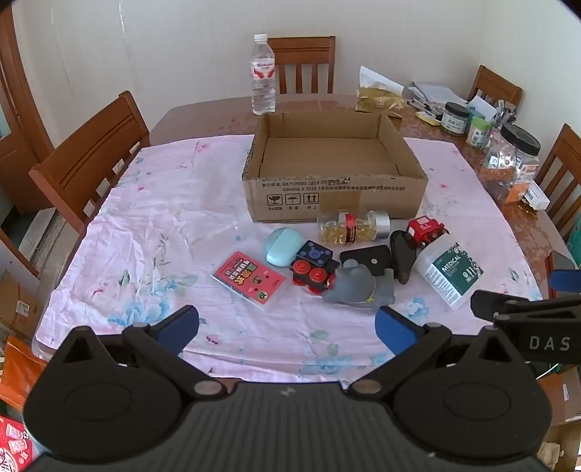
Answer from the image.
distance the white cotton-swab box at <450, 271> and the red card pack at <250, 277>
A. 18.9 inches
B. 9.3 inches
B
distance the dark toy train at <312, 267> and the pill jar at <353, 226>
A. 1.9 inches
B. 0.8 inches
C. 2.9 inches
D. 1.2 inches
C
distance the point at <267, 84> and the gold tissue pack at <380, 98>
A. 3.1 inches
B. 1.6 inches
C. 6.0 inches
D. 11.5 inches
D
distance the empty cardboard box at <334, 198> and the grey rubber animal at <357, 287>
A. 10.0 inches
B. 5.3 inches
B
